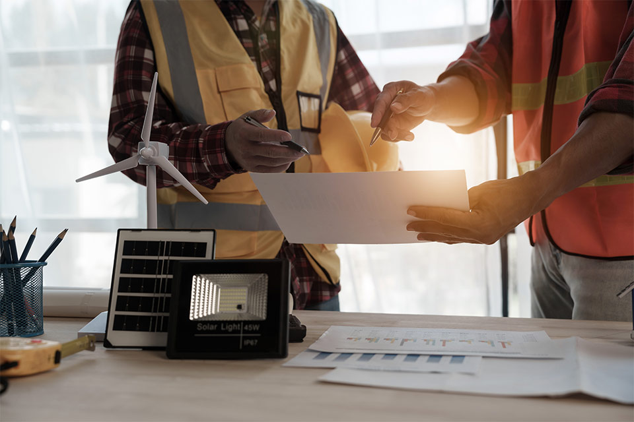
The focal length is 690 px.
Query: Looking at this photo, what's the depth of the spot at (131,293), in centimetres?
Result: 80.5 centimetres
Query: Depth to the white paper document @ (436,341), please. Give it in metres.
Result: 0.793 metres
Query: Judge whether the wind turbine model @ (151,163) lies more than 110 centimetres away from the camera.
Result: Nope
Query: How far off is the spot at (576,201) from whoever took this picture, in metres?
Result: 1.074 metres
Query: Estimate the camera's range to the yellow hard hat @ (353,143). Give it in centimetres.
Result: 119.7 centimetres
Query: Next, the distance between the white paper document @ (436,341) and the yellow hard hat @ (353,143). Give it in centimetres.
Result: 48.9 centimetres
